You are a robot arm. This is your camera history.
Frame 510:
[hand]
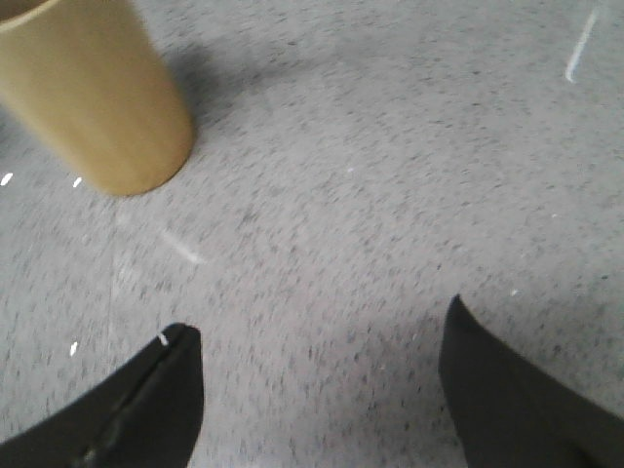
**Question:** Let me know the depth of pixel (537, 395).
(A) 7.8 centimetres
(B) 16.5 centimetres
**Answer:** (A)

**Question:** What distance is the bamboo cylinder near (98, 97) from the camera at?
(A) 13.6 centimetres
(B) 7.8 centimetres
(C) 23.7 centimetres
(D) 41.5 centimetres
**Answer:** (C)

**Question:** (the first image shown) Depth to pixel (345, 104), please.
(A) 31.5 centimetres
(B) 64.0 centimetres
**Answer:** (A)

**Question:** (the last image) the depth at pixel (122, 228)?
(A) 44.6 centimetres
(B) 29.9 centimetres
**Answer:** (B)

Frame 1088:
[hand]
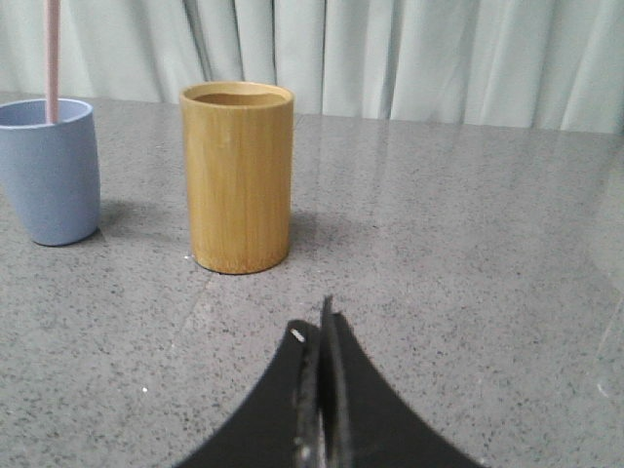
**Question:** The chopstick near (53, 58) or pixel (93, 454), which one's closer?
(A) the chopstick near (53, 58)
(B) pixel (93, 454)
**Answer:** (B)

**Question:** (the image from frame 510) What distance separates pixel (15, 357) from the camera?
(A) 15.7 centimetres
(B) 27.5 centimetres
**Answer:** (B)

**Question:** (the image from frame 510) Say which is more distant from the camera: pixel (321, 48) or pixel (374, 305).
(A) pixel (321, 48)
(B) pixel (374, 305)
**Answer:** (A)

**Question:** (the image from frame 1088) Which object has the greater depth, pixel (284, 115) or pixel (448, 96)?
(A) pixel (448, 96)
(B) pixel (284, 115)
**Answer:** (A)

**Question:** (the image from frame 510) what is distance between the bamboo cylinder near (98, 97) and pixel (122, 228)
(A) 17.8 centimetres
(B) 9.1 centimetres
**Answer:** (B)

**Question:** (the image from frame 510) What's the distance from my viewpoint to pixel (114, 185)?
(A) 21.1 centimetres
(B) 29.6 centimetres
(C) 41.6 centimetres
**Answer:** (B)

